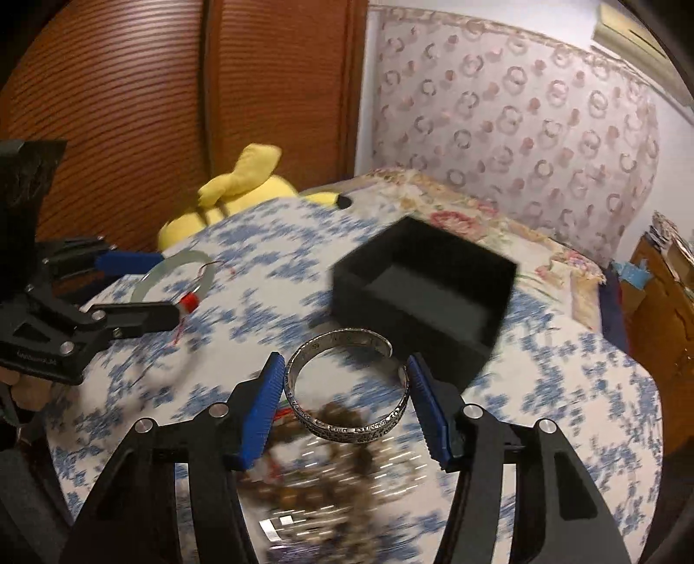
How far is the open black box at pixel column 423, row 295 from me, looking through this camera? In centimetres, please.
about 26.1 cm
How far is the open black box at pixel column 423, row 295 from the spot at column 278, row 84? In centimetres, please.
about 98.1 cm
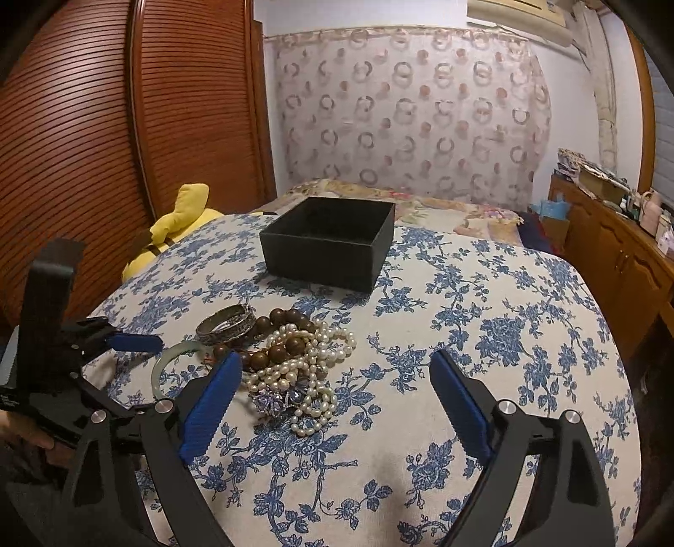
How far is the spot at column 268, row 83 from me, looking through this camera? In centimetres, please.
about 176.1 cm
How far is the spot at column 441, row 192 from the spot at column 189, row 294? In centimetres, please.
about 212.2 cm
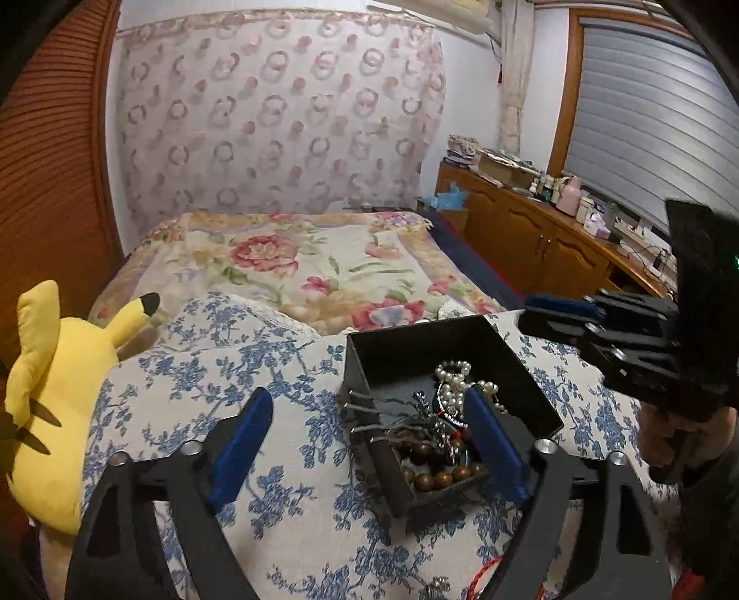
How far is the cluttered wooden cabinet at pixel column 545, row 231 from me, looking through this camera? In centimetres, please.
about 127.4 cm
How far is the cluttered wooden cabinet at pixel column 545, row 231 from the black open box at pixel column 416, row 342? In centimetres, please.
about 146.0 cm
